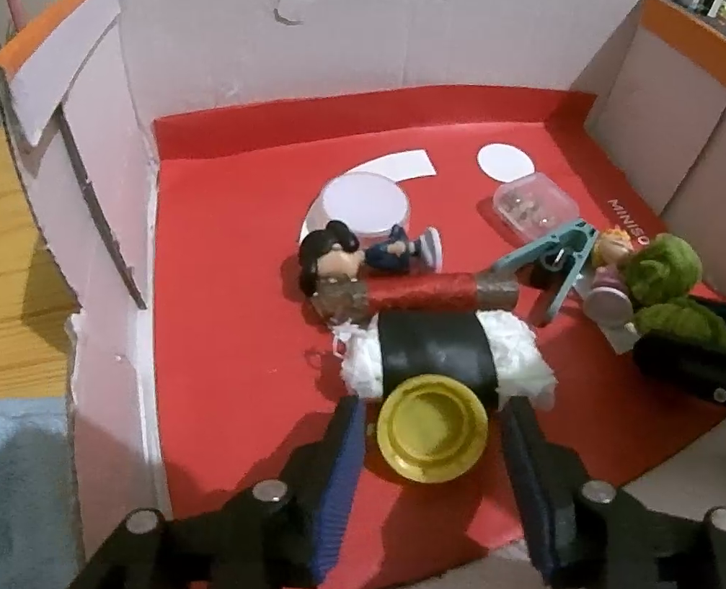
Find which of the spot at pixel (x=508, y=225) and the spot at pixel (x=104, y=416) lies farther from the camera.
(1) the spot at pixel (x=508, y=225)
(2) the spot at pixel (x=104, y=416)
(1) the spot at pixel (x=508, y=225)
